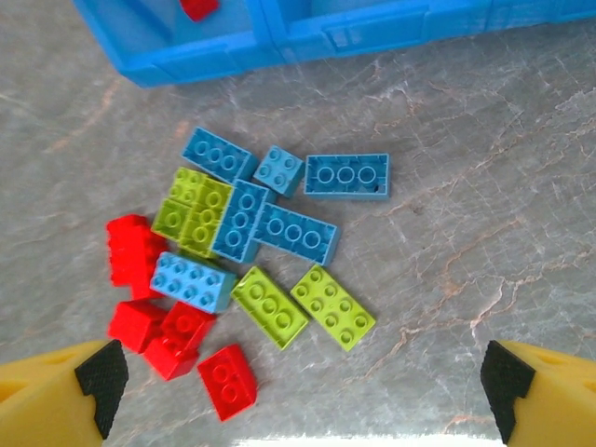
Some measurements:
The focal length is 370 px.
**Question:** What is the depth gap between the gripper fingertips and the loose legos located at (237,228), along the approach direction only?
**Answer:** 8.2 in

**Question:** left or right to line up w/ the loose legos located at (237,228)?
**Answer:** Left

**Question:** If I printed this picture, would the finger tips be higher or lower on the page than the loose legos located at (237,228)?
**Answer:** Lower

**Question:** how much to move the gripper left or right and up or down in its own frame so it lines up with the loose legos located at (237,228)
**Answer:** Left by 2.2 in and down by 2.7 in

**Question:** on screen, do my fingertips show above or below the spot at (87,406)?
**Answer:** Above

